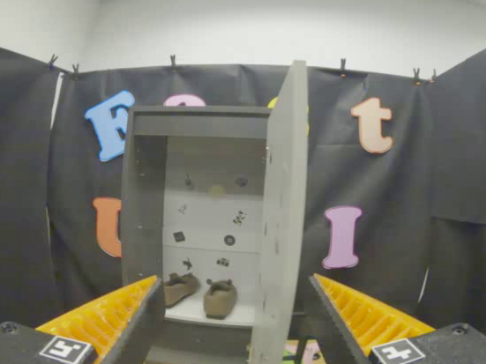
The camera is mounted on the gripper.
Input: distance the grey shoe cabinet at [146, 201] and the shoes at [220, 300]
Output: approximately 38.7 centimetres
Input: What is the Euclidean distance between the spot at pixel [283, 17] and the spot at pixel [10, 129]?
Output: approximately 188.1 centimetres
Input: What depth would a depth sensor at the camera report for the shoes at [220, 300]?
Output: approximately 70.7 centimetres
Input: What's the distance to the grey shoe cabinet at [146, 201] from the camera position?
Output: approximately 81.9 centimetres
